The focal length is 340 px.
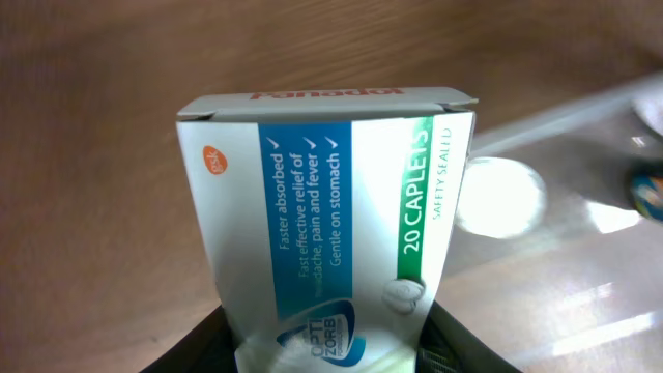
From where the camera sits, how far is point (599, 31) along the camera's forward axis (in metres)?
0.265

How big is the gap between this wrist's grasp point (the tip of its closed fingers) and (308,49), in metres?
0.224

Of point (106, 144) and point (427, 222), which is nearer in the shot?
point (427, 222)

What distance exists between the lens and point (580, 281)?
0.976 ft

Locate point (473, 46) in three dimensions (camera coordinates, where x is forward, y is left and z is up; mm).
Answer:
(267, -113, 113)

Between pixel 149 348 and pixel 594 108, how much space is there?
0.440 m

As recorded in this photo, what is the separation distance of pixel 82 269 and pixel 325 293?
320 millimetres

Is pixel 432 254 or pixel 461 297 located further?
pixel 461 297

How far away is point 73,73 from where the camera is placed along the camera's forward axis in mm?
269

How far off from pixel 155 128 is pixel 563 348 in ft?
1.348

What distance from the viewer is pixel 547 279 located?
297mm

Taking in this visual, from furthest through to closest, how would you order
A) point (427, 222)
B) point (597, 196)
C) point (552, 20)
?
1. point (597, 196)
2. point (552, 20)
3. point (427, 222)

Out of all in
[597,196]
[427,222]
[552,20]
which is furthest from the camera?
[597,196]

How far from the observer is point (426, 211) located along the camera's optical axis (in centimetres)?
6.2

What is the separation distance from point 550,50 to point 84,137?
0.388 meters

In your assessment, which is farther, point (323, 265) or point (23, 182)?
point (23, 182)

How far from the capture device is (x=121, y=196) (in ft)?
0.932

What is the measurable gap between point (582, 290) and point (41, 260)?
0.481m

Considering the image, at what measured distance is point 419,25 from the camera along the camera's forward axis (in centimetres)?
26.4

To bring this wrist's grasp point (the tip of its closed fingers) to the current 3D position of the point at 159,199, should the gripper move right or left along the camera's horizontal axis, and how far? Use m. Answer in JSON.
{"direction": "left", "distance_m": 0.146}

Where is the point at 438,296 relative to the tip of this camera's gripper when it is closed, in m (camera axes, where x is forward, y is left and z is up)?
(0.204, -0.096, -0.064)

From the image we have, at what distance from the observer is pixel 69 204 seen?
0.935ft

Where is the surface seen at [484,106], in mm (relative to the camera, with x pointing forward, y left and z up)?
(274, -124, 66)

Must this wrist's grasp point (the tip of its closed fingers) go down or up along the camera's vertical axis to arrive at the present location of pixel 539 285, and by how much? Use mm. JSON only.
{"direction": "down", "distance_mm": 54}

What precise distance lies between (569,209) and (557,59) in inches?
4.96

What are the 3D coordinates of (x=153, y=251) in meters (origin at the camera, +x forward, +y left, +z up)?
(0.291, 0.156, -0.056)

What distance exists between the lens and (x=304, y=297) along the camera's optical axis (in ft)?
0.220
